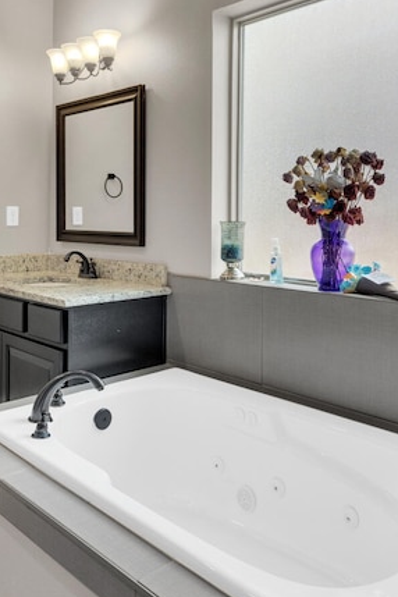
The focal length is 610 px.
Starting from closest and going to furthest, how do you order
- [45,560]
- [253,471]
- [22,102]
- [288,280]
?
[45,560]
[253,471]
[288,280]
[22,102]

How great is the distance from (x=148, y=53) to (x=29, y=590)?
233 centimetres

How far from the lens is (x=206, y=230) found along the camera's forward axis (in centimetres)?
271

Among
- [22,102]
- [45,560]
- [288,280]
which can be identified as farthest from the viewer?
[22,102]

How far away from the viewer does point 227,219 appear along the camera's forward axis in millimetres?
2732

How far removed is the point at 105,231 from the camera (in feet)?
10.8

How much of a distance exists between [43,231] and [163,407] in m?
1.81

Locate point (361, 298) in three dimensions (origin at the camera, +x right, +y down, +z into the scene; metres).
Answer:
(0.56, -0.01, 2.10)

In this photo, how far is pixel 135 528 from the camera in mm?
1451

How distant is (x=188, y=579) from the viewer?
1307 mm

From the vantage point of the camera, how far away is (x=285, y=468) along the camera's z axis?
202 centimetres

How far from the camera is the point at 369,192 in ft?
6.95

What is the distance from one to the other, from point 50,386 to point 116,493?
1.80ft

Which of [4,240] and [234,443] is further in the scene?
[4,240]

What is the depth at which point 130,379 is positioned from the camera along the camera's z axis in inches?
101

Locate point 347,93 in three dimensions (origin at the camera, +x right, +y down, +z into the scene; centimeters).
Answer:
(59, -82, 231)

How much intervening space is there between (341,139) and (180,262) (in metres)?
0.96

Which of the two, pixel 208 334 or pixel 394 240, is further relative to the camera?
pixel 208 334

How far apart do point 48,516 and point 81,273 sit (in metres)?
1.97

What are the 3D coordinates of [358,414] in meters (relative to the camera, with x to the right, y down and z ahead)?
(0.55, 0.38, 2.15)

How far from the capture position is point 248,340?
250cm

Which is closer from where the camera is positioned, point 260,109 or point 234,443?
point 234,443

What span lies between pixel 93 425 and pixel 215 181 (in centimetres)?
115
